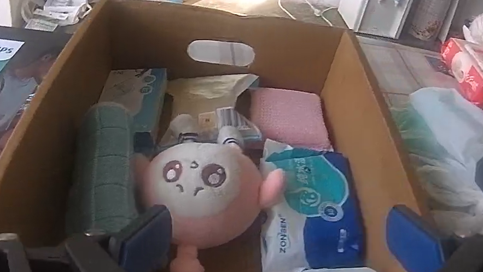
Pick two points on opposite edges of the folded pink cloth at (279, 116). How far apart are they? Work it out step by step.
Physical size ≈ 8.3 cm
Endpoints: (250, 112), (324, 123)
Size in pixels = √((324 − 250)² + (123 − 112)²) = 75 px
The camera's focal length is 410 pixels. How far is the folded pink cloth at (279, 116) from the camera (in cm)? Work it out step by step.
Depth = focal length × physical size / size in pixels = 410 × 8.3 / 75 = 45.4 cm
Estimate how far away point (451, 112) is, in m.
0.38
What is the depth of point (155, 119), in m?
0.40
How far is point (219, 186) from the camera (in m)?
0.30
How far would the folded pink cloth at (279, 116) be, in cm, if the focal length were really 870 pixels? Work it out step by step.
Depth = focal length × physical size / size in pixels = 870 × 8.3 / 75 = 96.3 cm
